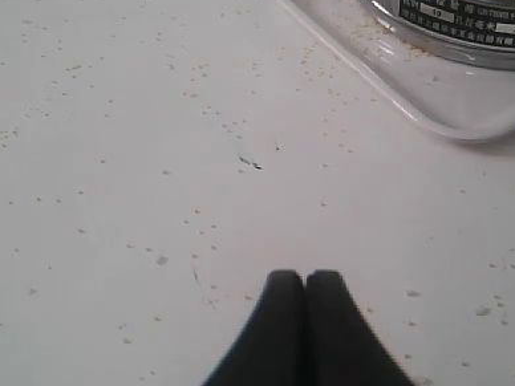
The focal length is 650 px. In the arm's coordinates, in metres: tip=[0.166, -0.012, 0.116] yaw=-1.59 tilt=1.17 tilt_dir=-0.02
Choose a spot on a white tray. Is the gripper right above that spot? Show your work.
White tray: at (459, 101)
Spot straight below the gripper: below the picture
Offset right in the picture ≈ 0.087 m
Offset up in the picture ≈ 0.201 m
Picture right, in the arm's axes = (cos(yaw), sin(yaw)) = (cos(-1.59), sin(-1.59)) = (-0.019, -1.000)
Picture up, in the arm's axes = (-sin(yaw), cos(yaw)) = (1.000, -0.019)
Move = offset right * picture right + offset up * picture up = 0.087 * (-0.019, -1.000) + 0.201 * (1.000, -0.019) = (0.199, -0.091) m
Target = tip + move = (0.166, -0.012) + (0.199, -0.091) = (0.365, -0.103) m
Length of the move = sqrt(0.199^2 + (-0.091)^2) = 0.219 m
Lined up (within 0.02 m)? 0.219 >= 0.02, so no
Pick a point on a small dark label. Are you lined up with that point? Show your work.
Small dark label: at (453, 17)
Spot straight below the gripper: below the picture
Offset right in the picture ≈ 0.083 m
Offset up in the picture ≈ 0.229 m
Picture right, in the arm's axes = (cos(yaw), sin(yaw)) = (cos(-1.59), sin(-1.59)) = (-0.019, -1.000)
Picture up, in the arm's axes = (-sin(yaw), cos(yaw)) = (1.000, -0.019)
Move = offset right * picture right + offset up * picture up = 0.083 * (-0.019, -1.000) + 0.229 * (1.000, -0.019) = (0.227, -0.087) m
Target = tip + move = (0.166, -0.012) + (0.227, -0.087) = (0.393, -0.099) m
Length of the move = sqrt(0.227^2 + (-0.087)^2) = 0.243 m
Lined up (within 0.02 m)? 0.243 >= 0.02, so no
